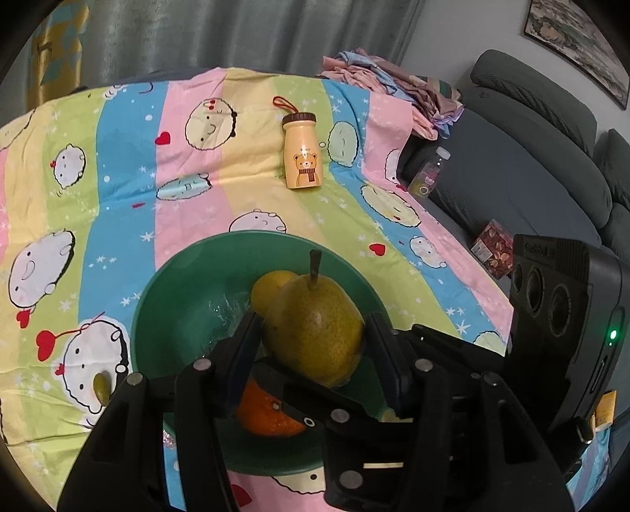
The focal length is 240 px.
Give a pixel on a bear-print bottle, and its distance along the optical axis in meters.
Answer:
[302,156], 0.390 meters

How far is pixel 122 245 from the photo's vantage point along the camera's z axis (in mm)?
255

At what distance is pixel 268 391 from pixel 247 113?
1.421 ft

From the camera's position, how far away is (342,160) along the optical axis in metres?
0.52

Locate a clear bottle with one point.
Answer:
(429, 175)

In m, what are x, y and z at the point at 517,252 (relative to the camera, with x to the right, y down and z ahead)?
(0.111, -0.003, 0.098)

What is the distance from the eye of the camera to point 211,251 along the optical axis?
0.21 m

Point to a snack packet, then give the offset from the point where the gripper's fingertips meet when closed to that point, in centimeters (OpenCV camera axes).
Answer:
(494, 248), offset (42.6, -5.6, 33.0)

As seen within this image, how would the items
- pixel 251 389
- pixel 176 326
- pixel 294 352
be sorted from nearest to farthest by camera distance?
1. pixel 294 352
2. pixel 251 389
3. pixel 176 326

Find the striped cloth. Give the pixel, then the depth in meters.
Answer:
[126, 158], 0.284 meters

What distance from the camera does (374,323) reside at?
106mm

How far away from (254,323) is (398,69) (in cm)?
81.3

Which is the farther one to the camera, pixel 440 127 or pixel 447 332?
pixel 440 127

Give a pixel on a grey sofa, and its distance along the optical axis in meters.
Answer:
(512, 169), 0.488 meters

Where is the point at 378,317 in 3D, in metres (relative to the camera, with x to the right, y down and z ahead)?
(0.030, 0.028, 0.110)

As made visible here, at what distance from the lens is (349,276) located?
0.741ft

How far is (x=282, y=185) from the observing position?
43.5cm

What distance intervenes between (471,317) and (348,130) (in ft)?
1.52

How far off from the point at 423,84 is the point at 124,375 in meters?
0.85

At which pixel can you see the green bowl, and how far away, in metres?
(173,299), 0.186 metres

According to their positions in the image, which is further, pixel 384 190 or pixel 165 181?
pixel 384 190

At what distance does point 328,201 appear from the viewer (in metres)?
0.43

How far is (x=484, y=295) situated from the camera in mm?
397
